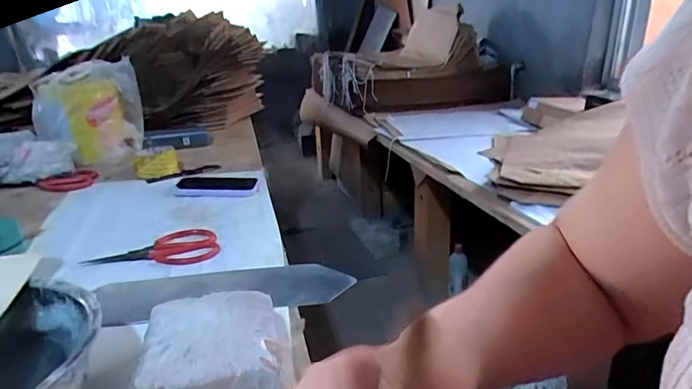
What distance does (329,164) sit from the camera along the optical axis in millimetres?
2900

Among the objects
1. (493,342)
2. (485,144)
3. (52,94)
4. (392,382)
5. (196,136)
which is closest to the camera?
(392,382)

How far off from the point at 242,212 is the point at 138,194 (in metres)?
0.226

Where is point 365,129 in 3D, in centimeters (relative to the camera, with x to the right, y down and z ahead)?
(8.6, -28.4, 217.9)

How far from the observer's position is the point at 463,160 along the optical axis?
1.720 meters

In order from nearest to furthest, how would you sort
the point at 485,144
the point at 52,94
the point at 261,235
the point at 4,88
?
the point at 261,235
the point at 52,94
the point at 485,144
the point at 4,88

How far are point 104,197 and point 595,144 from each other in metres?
1.163

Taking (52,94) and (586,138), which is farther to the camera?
(586,138)

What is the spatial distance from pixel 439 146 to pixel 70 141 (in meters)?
1.122

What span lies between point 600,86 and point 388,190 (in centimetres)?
97.3

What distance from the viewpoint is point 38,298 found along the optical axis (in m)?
0.499

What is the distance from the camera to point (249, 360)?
1.306ft

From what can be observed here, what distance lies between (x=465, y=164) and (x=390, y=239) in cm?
55.5

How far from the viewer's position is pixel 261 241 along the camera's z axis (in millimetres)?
760

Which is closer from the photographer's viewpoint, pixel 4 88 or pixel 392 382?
pixel 392 382

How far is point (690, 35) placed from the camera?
22.0 centimetres

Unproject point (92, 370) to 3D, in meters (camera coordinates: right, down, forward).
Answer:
(-0.248, 0.173, 0.493)

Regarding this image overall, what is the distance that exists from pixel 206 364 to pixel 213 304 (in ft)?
0.336

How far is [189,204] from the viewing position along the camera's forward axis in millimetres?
894

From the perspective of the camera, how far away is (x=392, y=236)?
214.8cm

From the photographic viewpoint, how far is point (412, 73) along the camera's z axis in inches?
80.21

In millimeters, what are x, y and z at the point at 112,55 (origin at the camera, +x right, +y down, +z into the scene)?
(-843, -502, 1817)

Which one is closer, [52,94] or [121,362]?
[121,362]
